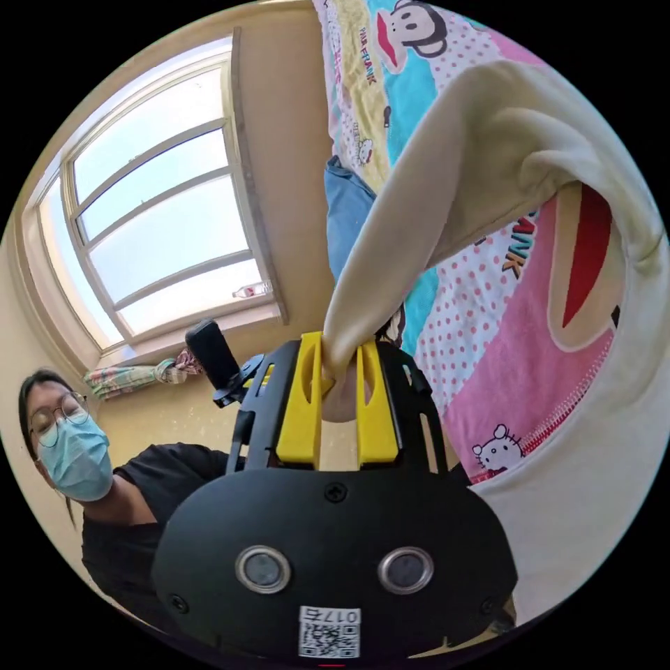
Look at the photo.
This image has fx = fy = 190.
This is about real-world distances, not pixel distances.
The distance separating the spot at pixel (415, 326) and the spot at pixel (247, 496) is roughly thirty centimetres.
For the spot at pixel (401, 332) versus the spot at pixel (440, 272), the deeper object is the spot at pixel (401, 332).
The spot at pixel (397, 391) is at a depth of eight centimetres.
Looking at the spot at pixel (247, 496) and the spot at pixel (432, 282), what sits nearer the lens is the spot at pixel (247, 496).
